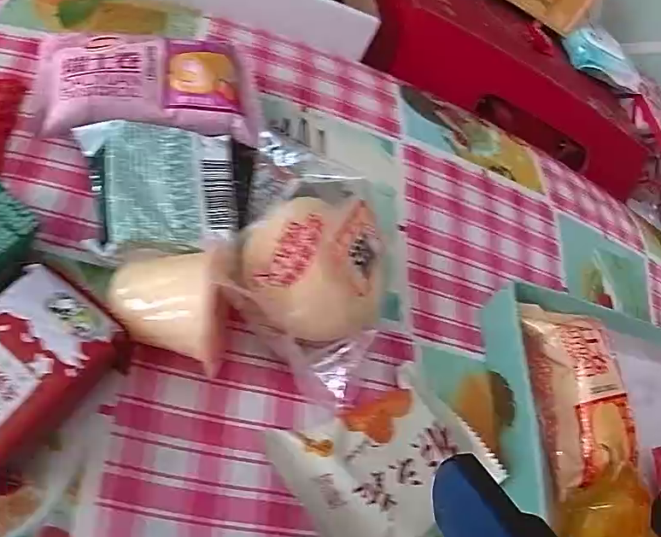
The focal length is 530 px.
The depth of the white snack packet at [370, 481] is 17.0 cm.
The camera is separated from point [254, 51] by 29.4 cm.
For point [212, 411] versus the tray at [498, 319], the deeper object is the tray at [498, 319].
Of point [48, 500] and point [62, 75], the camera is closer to point [48, 500].
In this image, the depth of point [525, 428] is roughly 21.2 cm.
